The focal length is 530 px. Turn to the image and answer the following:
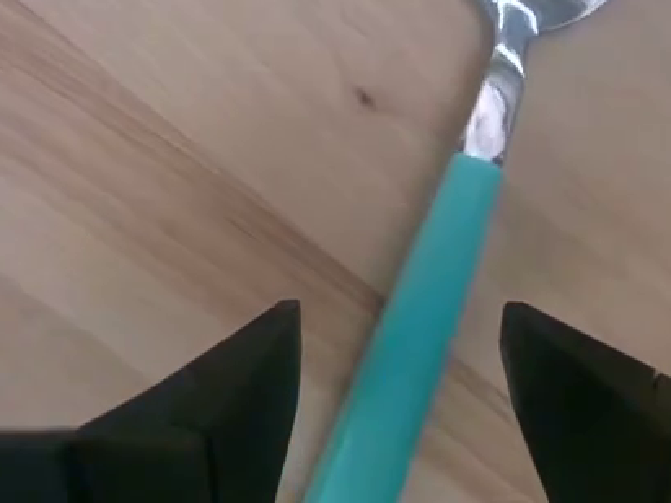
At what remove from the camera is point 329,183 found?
0.370 feet

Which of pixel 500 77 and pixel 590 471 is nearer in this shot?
pixel 590 471

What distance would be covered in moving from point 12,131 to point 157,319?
0.158ft

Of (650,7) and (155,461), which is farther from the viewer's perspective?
(650,7)

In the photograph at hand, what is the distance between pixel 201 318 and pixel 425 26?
7.8 cm

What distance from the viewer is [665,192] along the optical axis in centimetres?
11.8

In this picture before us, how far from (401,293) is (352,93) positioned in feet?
0.140

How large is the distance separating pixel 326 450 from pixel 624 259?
0.081 meters

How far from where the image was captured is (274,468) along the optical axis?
92mm

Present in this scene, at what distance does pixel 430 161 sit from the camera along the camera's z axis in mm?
113

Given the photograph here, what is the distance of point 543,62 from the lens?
110 mm

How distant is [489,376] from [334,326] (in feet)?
0.129

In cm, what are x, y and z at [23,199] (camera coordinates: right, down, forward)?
(-6.4, -1.1, 11.0)

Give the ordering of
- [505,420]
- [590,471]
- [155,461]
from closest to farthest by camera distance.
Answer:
[155,461] < [590,471] < [505,420]

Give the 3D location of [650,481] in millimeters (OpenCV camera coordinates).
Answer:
(37, 27, 61)

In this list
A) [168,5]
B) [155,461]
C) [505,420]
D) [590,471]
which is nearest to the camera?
[155,461]

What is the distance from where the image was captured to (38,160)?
0.356ft

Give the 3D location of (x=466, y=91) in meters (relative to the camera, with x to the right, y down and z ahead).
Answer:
(0.028, -0.034, 0.110)

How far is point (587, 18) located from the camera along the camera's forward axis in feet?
0.354

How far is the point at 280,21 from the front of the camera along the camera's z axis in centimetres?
10.5

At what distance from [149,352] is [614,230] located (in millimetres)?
109

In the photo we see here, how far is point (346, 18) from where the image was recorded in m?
0.105
